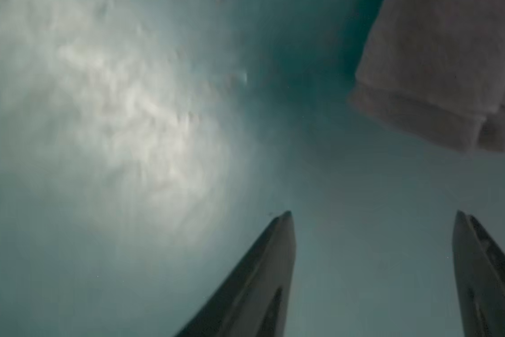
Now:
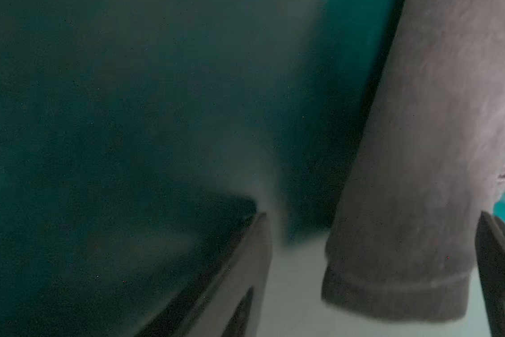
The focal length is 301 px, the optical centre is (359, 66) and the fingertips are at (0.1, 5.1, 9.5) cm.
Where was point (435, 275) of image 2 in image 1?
[431, 92]
